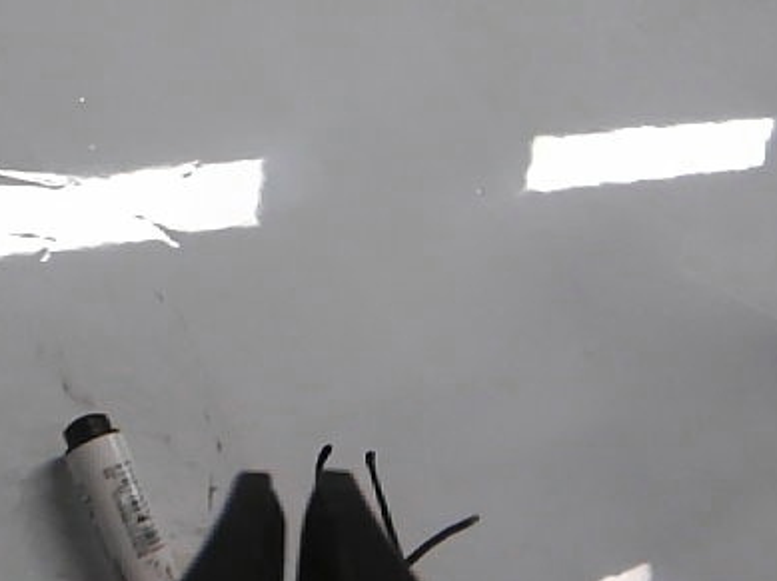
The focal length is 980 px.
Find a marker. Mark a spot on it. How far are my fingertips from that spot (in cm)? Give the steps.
Where the fingertips would meet: pixel (293, 543), depth: about 11.6 cm
Marker: pixel (98, 458), depth: about 26.4 cm
Forward = object depth - fingertip depth = 26.4 - 11.6 = 14.8 cm
Right of the fingertips: about -5.3 cm
Down from the fingertips: about 1.9 cm
Distance = sqrt(forward^2 + right^2 + down^2) = sqrt(14.8^2 + (-5.3)^2 + 1.9^2) = 15.8 cm
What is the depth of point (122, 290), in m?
0.308
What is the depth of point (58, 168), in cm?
31.3
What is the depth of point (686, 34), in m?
0.492
